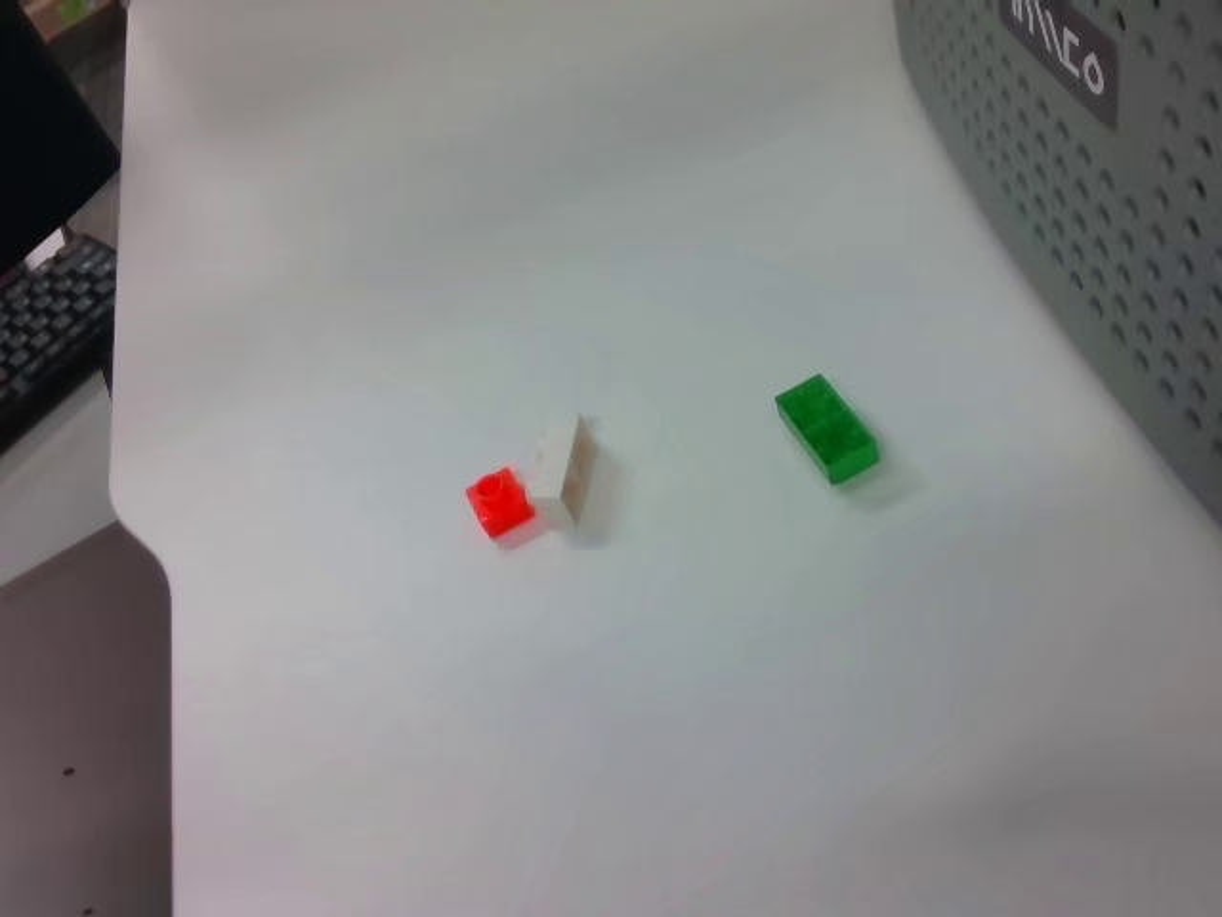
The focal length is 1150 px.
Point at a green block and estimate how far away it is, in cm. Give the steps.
Location: (842, 447)
Edge pixels: (796, 386), (860, 472)
Size in pixels = √((860 - 796)² + (472 - 386)²) = 107 px
True size ≈ 3.1 cm
Distance from the camera = focal length × true size / size in pixels = 1150 × 3.1 / 107 = 33.3 cm
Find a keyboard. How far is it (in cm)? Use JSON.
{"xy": [58, 306], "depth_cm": 79.6}
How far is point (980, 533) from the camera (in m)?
0.305
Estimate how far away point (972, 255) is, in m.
0.362
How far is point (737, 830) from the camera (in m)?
0.276
